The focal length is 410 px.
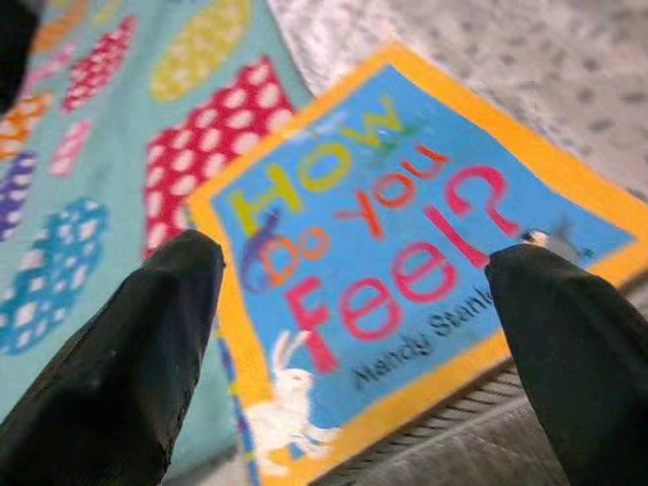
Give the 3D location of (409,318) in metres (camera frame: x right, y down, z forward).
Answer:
(0.032, 0.030, 0.157)

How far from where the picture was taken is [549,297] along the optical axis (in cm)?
7.6

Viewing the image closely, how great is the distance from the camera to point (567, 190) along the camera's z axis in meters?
0.155

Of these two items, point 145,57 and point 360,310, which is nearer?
point 360,310

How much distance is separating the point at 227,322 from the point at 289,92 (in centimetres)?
17.4

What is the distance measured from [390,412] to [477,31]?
0.209 m

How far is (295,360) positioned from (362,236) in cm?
6.3

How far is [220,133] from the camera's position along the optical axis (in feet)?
1.034

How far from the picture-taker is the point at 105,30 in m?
0.640

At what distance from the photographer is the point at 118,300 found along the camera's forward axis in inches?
2.72

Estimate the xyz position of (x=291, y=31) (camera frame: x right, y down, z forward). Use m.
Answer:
(-0.029, -0.174, 0.343)

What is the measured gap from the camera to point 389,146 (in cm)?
21.1

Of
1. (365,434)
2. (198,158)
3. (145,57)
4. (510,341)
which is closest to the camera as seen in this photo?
(510,341)

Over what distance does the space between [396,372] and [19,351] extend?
31.0 centimetres

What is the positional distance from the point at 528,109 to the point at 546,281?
142mm

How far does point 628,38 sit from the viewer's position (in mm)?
183

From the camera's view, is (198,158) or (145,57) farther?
(145,57)

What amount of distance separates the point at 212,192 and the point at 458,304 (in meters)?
0.180

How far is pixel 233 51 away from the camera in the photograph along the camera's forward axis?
1.225ft

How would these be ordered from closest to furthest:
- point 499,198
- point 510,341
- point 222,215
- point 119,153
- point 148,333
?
point 148,333, point 510,341, point 499,198, point 222,215, point 119,153

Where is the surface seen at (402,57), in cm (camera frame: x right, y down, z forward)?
(4.6, -11.1, 24.9)

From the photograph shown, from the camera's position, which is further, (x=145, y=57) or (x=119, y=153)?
(x=145, y=57)

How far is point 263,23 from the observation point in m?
0.372
